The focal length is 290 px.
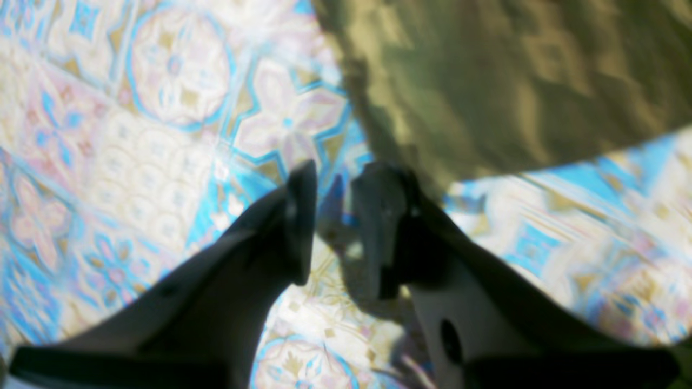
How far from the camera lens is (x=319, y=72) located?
183mm

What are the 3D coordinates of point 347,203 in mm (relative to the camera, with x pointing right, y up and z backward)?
(-3, -4, -193)

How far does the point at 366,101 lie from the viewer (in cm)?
18.2

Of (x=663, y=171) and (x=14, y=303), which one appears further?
(x=14, y=303)

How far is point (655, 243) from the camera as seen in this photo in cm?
17.2

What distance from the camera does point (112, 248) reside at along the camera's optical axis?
0.22 m

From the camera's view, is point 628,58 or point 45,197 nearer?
point 628,58

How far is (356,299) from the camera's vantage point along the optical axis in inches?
7.92

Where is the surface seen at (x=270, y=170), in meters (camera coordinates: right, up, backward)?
(-0.055, 0.018, -0.196)

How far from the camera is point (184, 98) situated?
196mm

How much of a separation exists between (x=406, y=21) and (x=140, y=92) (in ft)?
0.60

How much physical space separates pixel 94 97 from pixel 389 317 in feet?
0.84

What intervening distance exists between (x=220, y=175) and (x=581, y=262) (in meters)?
0.24

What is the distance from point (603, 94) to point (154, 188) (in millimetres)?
292

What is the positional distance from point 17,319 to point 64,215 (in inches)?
4.69

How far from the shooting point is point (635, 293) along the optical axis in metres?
0.18

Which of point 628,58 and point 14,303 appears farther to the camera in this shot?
point 14,303

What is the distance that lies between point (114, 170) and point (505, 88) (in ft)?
0.88

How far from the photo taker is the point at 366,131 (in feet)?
0.61

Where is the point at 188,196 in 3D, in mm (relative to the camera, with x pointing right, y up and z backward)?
(-115, 1, -206)

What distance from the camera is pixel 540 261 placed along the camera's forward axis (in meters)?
0.18
